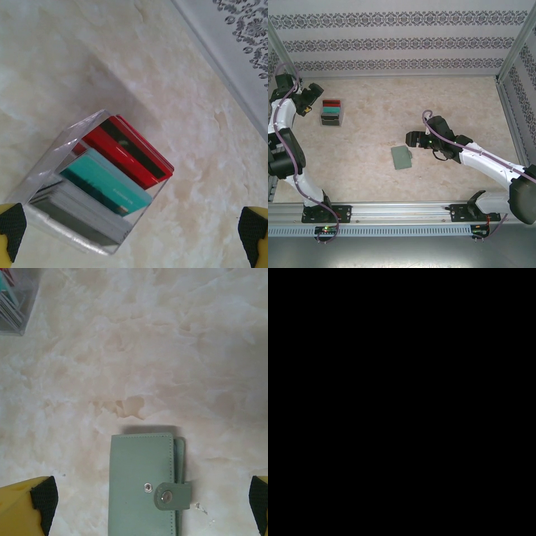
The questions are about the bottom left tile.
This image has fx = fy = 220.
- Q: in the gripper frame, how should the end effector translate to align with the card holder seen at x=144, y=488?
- It needs 0.8 cm to the left and 9.3 cm down.
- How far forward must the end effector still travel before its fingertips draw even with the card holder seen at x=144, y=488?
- The card holder seen at x=144, y=488 is 8.6 cm ahead.
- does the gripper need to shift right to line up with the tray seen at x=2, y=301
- no
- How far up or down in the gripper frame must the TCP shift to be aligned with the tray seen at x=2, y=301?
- Roughly 6.9 cm up.
